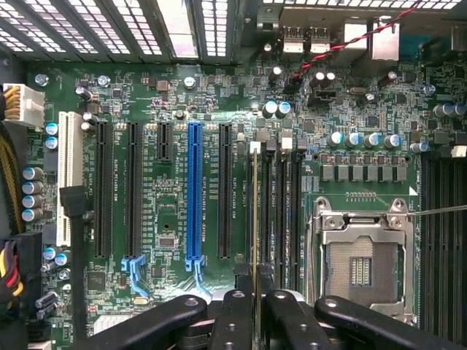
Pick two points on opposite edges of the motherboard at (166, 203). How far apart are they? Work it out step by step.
Physical size ≈ 26.8 cm
Endpoints: (27, 205), (419, 201)
Size in the image = √((419 - 27)² + (205 - 201)²) = 392 px
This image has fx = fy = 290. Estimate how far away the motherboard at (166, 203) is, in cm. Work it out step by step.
Distance = focal length · physical size / size in the image = 290 · 26.8 / 392 = 19.8 cm
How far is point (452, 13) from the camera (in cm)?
17.0
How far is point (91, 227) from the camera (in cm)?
19.6
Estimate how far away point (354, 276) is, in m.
0.20
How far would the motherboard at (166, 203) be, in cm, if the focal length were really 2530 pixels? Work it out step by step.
Distance = focal length · physical size / size in the image = 2530 · 26.8 / 392 = 173.0 cm
